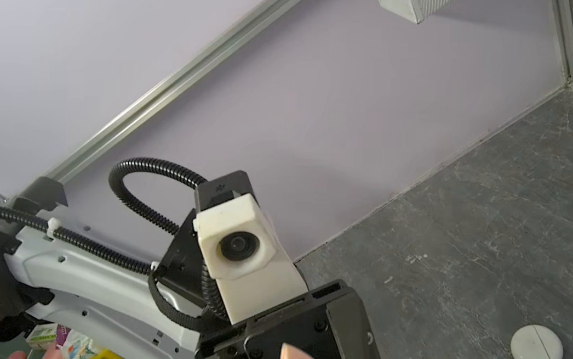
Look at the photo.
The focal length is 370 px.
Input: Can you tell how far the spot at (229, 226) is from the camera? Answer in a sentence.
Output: The camera is separated from the spot at (229, 226) by 0.176 m.
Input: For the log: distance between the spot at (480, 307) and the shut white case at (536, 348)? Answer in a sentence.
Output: A string stretched from the spot at (480, 307) to the shut white case at (536, 348) would measure 0.092 m.
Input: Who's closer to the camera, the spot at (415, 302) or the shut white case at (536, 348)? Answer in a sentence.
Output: In the comparison between the spot at (415, 302) and the shut white case at (536, 348), the closer to the camera is the shut white case at (536, 348).
